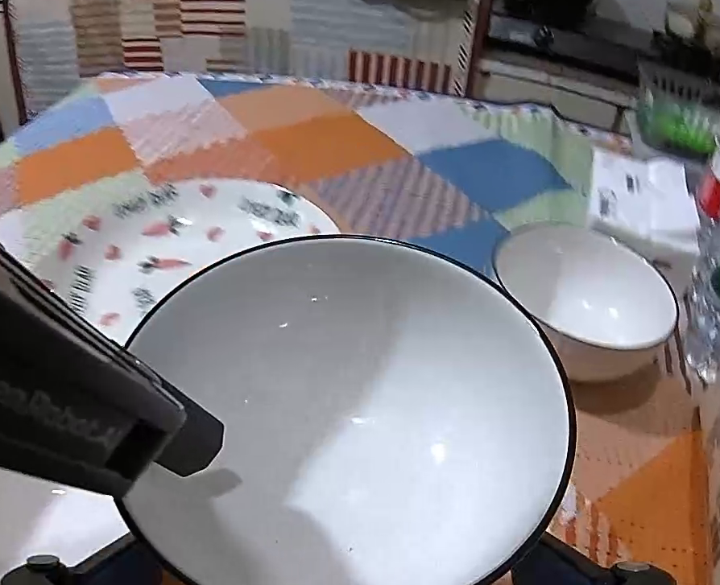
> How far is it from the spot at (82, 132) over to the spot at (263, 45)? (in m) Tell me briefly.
Close to 0.95 m.
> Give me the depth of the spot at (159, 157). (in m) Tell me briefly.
Close to 0.59 m.
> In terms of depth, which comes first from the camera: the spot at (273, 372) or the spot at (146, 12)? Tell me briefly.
The spot at (273, 372) is the nearer one.
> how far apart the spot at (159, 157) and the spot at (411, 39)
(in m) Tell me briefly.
It's about 0.99 m.
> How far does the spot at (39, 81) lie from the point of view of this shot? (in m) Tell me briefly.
The spot at (39, 81) sits about 1.66 m away.
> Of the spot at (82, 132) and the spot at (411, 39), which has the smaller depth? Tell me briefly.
The spot at (82, 132).
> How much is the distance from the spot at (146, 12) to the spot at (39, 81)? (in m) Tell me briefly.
Roughly 0.48 m.
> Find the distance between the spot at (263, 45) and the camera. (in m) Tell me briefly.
Close to 1.48 m.
